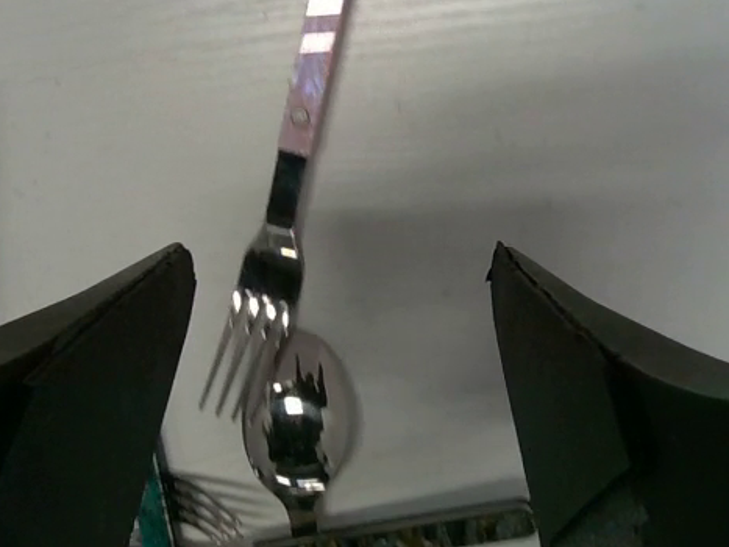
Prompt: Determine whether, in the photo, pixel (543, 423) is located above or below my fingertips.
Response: below

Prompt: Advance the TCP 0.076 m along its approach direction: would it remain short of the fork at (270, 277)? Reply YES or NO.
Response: NO

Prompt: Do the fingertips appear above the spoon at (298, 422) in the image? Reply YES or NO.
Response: YES

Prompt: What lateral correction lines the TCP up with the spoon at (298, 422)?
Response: 0.020 m left

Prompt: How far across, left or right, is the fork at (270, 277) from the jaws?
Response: 0.030 m left

